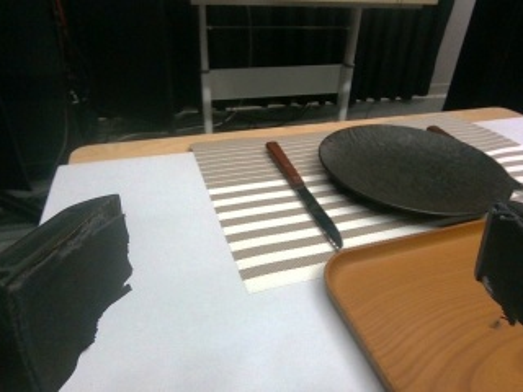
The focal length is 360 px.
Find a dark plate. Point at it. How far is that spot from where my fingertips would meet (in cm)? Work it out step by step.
Where the fingertips would meet: pixel (298, 219), depth ≈ 11.4 cm
Dark plate: pixel (409, 167), depth ≈ 42.2 cm
Ahead = object depth − fingertip depth = 42.2 − 11.4 = 30.8 cm
Right of the fingertips ≈ 15.8 cm
Down from the fingertips ≈ -4.2 cm
Total distance = √(ahead² + right² + down²) = √(30.8² + 15.8² + (-4.2)²) = 34.9 cm
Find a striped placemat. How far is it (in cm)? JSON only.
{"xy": [281, 249], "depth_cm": 30.6}
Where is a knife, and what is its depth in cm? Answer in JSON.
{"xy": [314, 209], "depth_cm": 34.9}
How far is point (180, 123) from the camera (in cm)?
214.8
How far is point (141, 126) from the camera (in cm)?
208.1
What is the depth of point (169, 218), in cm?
33.7
